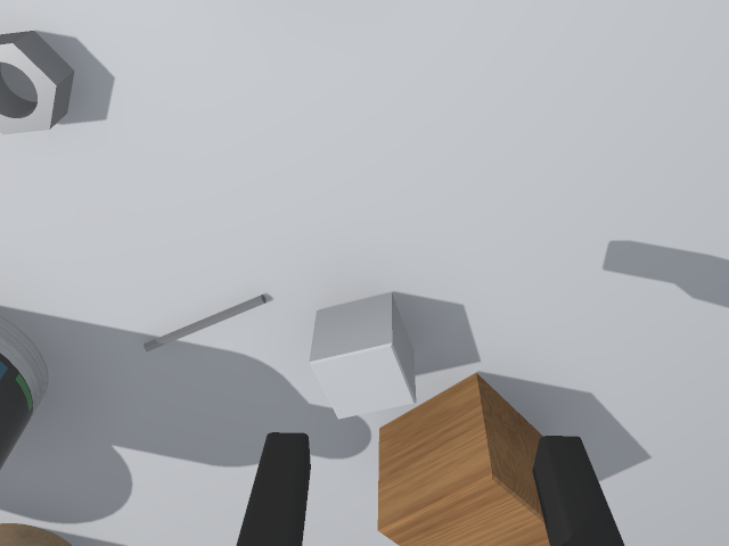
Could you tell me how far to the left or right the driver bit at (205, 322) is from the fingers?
Left by 7.6 cm.
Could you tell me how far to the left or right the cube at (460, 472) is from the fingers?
Right by 2.1 cm.
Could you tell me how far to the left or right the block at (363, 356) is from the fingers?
Left by 1.4 cm.
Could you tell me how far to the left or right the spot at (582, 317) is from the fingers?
Right by 6.9 cm.
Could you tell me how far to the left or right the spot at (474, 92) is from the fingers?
Right by 2.0 cm.
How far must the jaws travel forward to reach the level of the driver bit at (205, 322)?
Roughly 10.5 cm.
